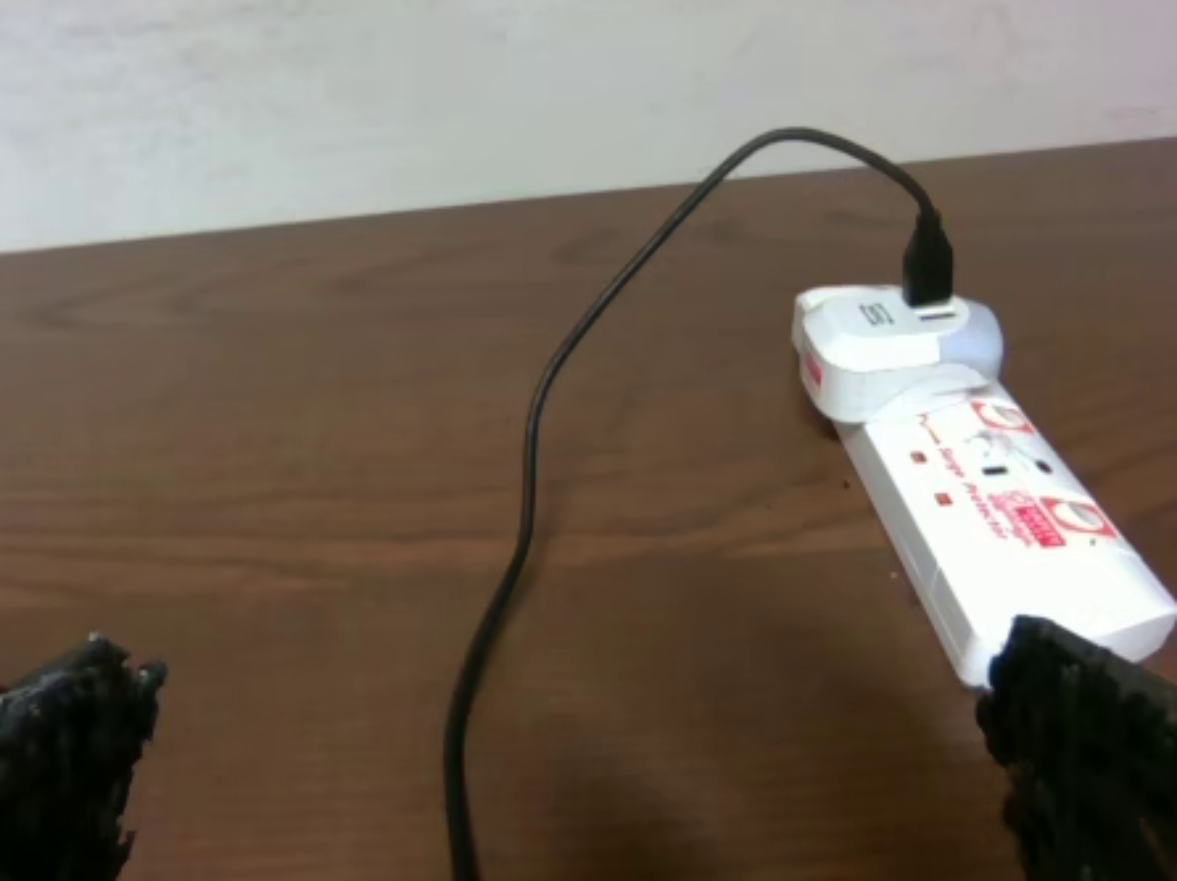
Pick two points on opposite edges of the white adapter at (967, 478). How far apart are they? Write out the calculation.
True size: about 6.5 cm
Edge pixels: (881, 524), (1040, 440)
Size in pixels = sqrt((1040 - 881)^2 + (524 - 440)^2) = 180 px
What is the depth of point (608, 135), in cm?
57.5
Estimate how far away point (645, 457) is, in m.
0.363
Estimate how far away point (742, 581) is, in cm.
30.1
